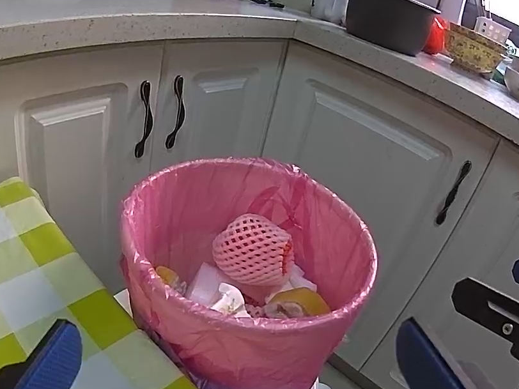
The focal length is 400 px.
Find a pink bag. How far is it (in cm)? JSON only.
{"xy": [257, 369], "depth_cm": 28.7}
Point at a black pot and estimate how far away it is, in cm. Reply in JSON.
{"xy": [381, 17], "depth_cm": 60.5}
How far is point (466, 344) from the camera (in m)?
0.678
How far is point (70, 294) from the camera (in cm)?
33.5
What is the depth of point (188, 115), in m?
0.662
